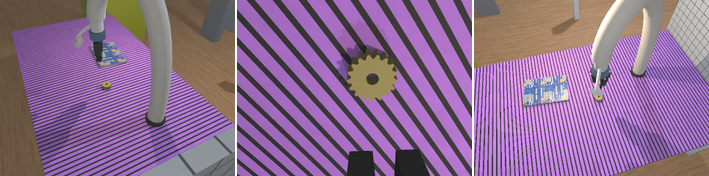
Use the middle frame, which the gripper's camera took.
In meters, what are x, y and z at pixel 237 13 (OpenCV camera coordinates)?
(-0.110, -0.070, 0.247)

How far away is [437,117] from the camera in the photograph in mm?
300

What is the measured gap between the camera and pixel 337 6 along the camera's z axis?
244mm

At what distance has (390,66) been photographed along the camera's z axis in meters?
0.250

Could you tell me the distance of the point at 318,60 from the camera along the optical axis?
26.8cm

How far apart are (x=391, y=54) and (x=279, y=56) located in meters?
0.113

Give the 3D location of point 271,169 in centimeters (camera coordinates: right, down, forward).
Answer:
(-10.8, 10.6, 33.6)

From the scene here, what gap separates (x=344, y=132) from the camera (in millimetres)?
309

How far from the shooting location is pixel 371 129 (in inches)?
12.10

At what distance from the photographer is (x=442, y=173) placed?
340 mm

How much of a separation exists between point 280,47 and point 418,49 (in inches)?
5.48

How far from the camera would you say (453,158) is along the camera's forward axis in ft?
1.077

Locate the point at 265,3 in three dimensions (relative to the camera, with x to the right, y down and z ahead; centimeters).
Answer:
(-8.2, -7.8, 24.3)

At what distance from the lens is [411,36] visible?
0.257 m
